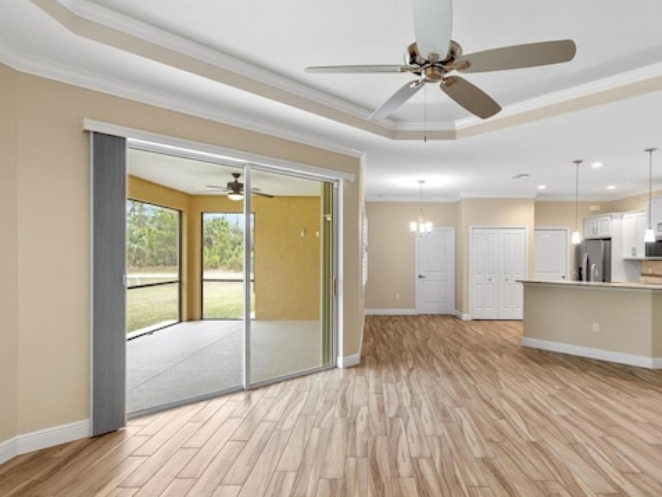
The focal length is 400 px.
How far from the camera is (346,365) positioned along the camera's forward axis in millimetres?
4922

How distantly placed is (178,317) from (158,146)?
217cm

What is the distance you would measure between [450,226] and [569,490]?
7.38m

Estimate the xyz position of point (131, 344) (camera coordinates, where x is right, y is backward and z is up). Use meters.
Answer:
(-2.06, -4.46, -1.02)

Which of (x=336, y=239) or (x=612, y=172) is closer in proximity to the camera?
(x=336, y=239)

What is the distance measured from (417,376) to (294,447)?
77.9 inches

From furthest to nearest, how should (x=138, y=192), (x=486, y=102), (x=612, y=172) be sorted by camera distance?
(x=612, y=172), (x=138, y=192), (x=486, y=102)

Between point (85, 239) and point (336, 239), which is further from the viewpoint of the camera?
point (336, 239)

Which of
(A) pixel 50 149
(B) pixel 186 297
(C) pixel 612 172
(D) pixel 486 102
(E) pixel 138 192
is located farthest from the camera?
(C) pixel 612 172

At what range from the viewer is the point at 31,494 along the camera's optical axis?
2.48 m

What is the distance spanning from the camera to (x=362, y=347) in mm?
6007

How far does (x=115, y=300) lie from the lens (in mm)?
3378

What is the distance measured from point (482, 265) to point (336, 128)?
5.40 metres

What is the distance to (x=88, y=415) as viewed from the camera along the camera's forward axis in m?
3.25

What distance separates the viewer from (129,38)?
2.96 meters

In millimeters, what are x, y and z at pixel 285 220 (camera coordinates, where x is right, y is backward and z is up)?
(-531, -5015, 339)

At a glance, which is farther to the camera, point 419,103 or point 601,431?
point 419,103

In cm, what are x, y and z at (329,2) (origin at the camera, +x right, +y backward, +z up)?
(1, -256, 152)

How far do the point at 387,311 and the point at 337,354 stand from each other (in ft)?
14.4

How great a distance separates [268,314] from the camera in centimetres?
495

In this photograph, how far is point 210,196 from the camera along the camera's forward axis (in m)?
4.51

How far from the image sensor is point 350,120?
4.25 metres

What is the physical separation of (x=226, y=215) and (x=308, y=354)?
2.01m
